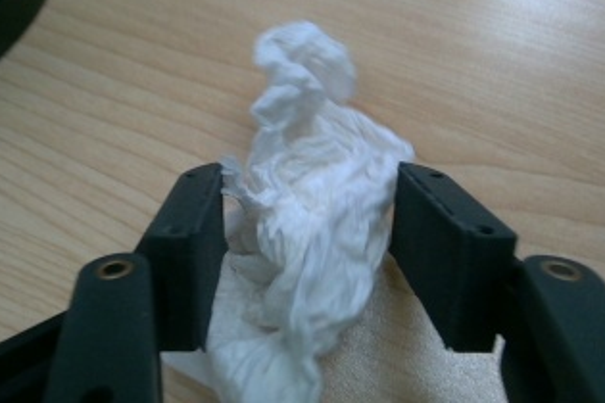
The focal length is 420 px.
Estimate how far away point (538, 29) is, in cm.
15.4
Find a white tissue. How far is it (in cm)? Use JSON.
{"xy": [312, 189], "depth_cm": 9.7}
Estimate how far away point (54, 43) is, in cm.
16.6
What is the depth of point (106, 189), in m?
0.129
